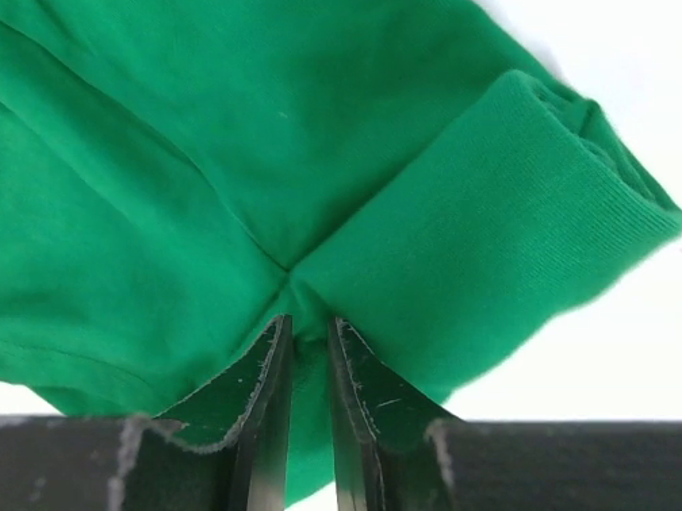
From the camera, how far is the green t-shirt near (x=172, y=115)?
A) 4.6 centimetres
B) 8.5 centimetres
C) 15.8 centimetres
C

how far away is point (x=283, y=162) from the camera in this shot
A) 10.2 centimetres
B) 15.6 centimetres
B

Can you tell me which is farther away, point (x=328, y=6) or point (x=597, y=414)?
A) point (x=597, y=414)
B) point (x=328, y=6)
A

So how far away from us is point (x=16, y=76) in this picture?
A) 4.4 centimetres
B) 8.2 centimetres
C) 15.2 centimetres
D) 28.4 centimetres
C

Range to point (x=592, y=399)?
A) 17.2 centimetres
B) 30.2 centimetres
A

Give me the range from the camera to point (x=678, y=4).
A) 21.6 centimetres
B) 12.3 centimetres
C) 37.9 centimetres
B

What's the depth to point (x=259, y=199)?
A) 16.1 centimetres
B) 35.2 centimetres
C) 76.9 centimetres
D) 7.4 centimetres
A

